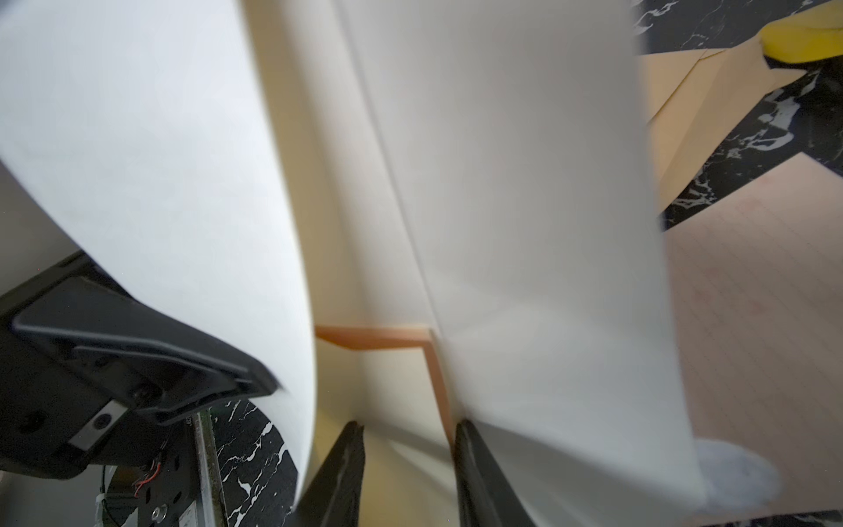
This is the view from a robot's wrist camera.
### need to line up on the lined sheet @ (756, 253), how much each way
right: 21.1 cm; up: 1.4 cm

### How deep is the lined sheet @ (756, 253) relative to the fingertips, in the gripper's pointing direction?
approx. 10.4 cm

